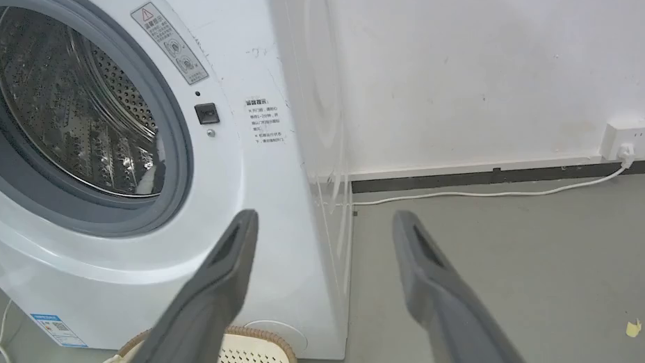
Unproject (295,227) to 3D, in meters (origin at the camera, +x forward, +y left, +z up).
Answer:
(0.411, 0.034, -0.055)

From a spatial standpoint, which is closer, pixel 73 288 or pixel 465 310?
pixel 465 310

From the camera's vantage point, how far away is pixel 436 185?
3.118ft

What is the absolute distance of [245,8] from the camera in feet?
0.945

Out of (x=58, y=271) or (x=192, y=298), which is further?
(x=58, y=271)

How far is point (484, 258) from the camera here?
745mm

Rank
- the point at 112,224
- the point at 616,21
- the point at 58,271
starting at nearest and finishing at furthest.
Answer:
the point at 112,224 < the point at 58,271 < the point at 616,21

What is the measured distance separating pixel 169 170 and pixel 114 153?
1.031ft

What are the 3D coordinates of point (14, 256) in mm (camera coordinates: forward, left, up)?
(513, 491, -120)

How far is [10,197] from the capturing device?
0.467 meters

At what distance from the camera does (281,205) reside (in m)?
0.394

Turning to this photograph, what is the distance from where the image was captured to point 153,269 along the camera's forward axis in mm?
513

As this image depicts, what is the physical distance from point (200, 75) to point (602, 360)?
0.726 meters

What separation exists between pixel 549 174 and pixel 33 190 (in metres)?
1.106

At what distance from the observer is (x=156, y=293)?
518mm

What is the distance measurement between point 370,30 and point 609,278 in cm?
70.9

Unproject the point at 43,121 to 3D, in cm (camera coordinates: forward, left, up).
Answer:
(54.6, 46.0, 10.0)

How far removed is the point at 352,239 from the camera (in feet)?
2.757

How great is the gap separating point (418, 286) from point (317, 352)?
546mm

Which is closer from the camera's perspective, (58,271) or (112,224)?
(112,224)

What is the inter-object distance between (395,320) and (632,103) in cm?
76.2

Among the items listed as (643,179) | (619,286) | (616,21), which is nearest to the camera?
(619,286)

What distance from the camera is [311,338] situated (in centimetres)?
53.7
